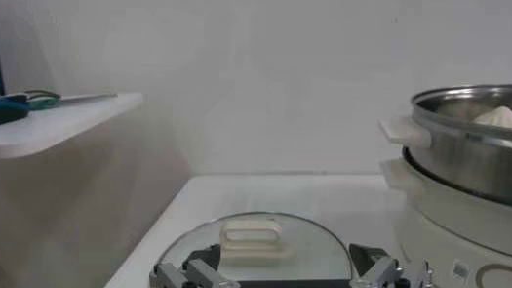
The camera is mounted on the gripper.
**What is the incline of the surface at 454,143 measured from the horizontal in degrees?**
87

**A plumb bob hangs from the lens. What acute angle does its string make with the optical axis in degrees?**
72

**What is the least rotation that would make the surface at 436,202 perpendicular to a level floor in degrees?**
7

